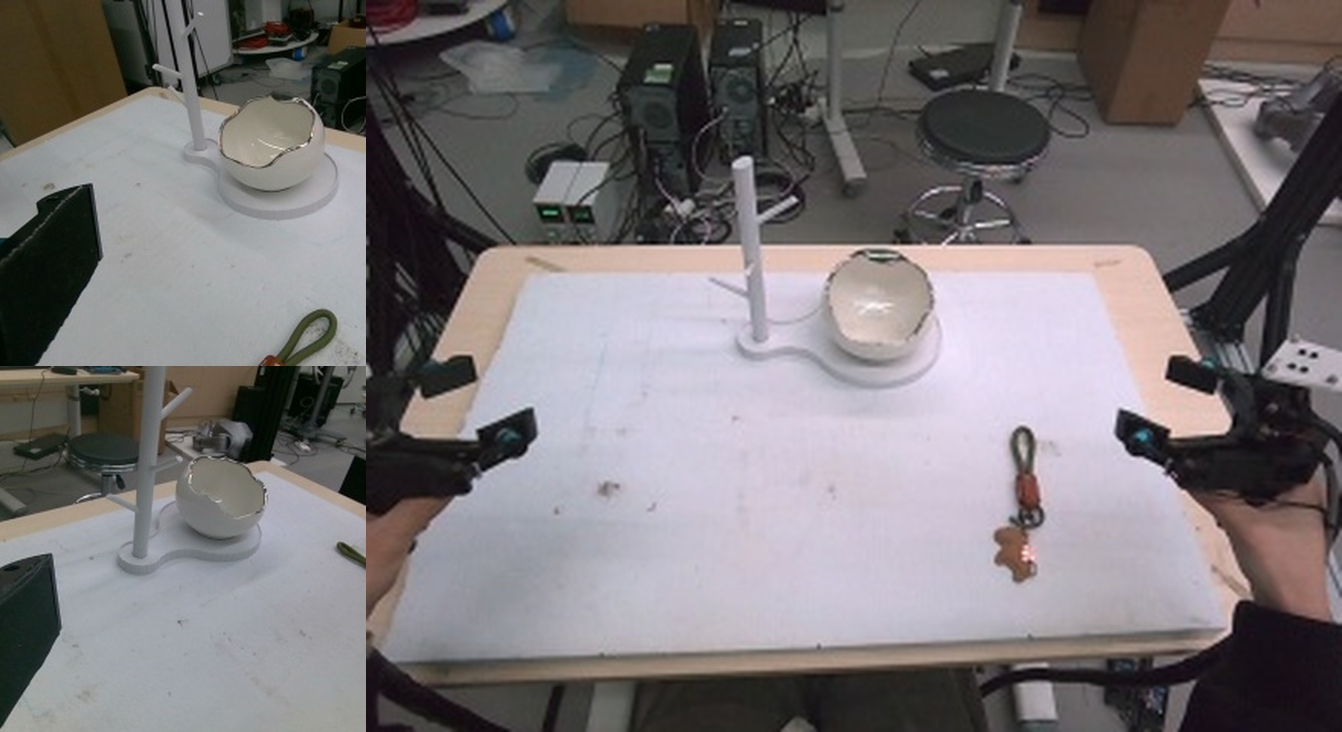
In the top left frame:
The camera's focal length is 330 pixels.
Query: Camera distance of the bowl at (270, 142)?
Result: About 18.1 inches
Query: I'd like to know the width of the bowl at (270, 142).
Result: About 5.1 inches
